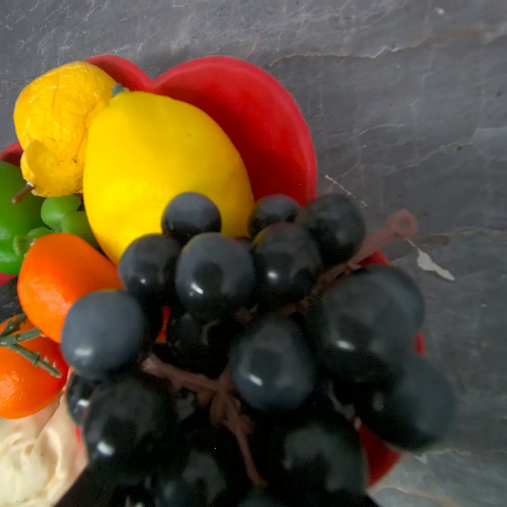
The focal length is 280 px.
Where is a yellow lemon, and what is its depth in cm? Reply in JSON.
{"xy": [58, 106], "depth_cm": 11.7}
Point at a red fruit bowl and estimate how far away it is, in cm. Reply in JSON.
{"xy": [241, 96], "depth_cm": 11.0}
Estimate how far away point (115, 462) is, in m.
0.054
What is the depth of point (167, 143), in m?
0.094
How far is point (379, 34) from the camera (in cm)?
13.1
